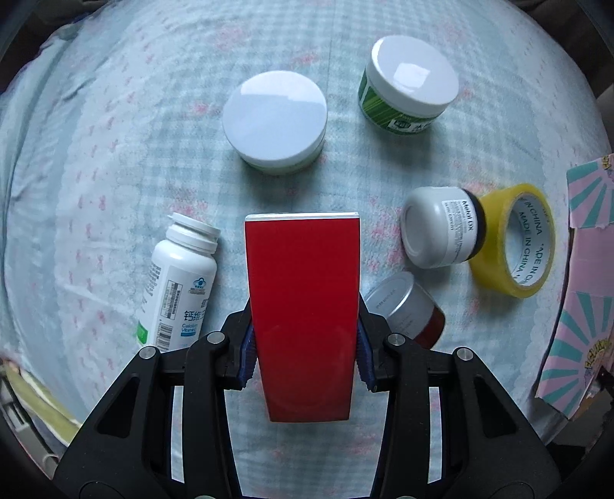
Quick one: depth of the spot at pixel (434,352)? Measure in centimeters. That's 7.1 cm.
Quick one: depth of the spot at pixel (216,196)? Measure in centimeters. That's 17.1 cm.
Quick one: depth of the spot at pixel (321,375)? Measure in centimeters. That's 8.6 cm.
Quick one: depth of the spot at pixel (437,92)? Measure in centimeters. That's 11.7 cm.
Quick one: depth of the spot at pixel (395,100)? Measure in centimeters. That's 12.8 cm.
